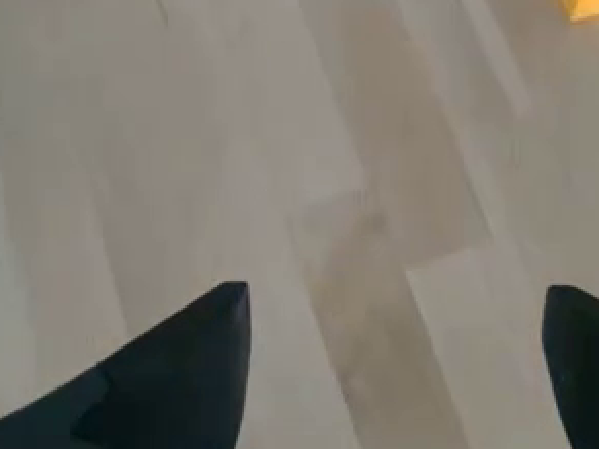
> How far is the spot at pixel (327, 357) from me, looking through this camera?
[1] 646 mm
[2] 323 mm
2
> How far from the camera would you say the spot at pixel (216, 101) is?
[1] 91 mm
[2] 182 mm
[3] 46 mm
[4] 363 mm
4
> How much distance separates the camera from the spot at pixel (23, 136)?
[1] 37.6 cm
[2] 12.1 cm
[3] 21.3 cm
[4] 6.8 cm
1
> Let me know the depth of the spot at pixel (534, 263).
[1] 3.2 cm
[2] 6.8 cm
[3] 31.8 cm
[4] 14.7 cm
3
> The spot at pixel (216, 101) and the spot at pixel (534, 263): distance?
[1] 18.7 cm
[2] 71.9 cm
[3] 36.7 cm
1
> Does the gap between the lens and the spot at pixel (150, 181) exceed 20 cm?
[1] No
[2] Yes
2
